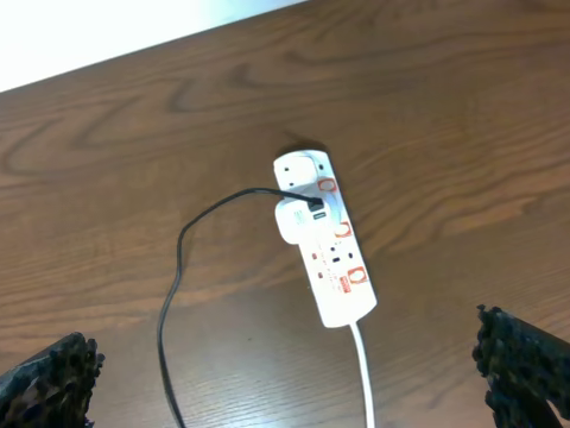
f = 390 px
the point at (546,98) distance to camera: 19.4 inches.
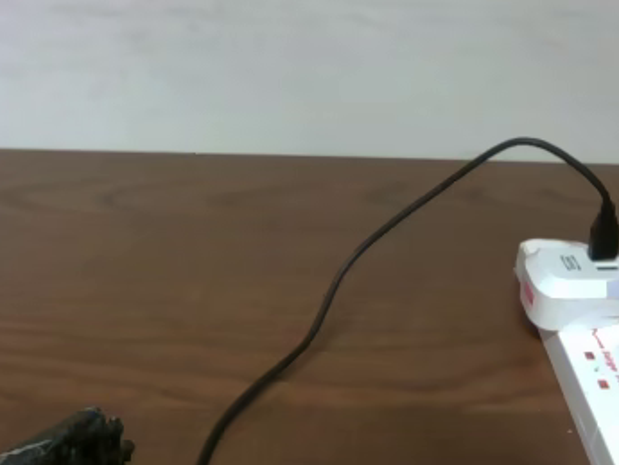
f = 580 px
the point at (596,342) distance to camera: 12.5 inches.
